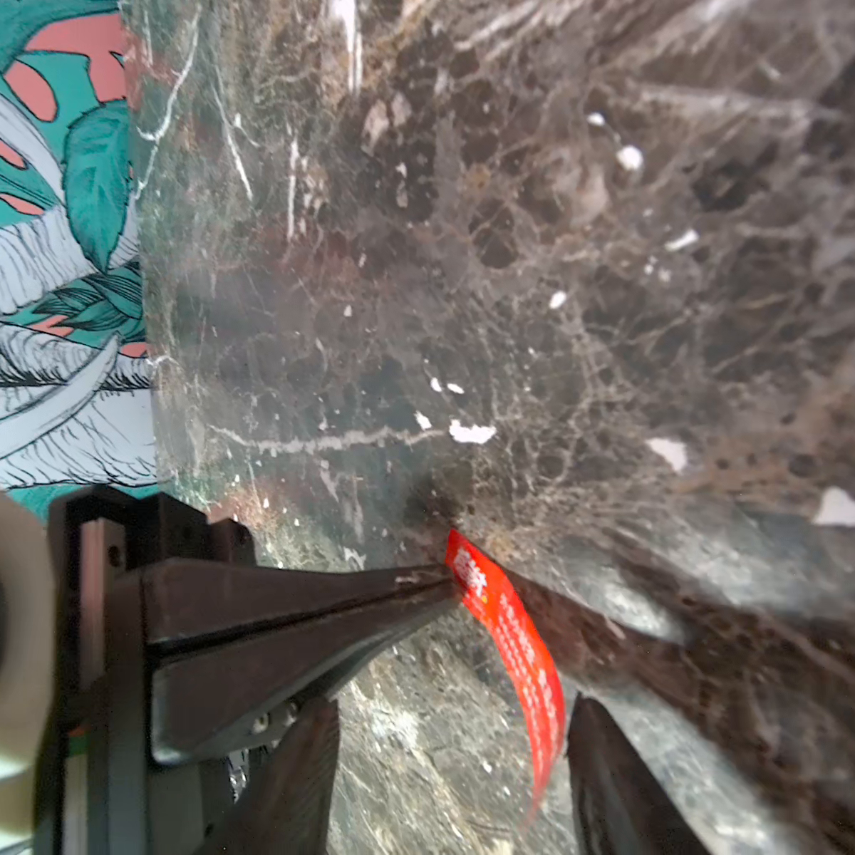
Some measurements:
**Question:** Looking at the gripper, is the red label located at 491,598 off to its left or its right?
**Answer:** Right

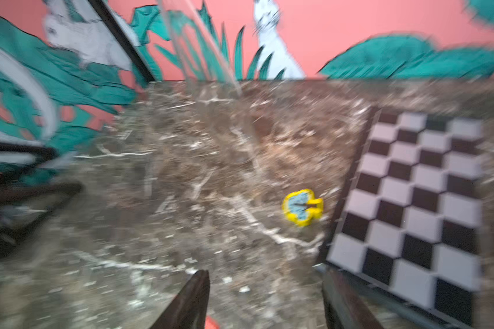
**Question:** Looking at the gripper, is the chessboard located at 406,220 off to its left or its right?
**Answer:** Right

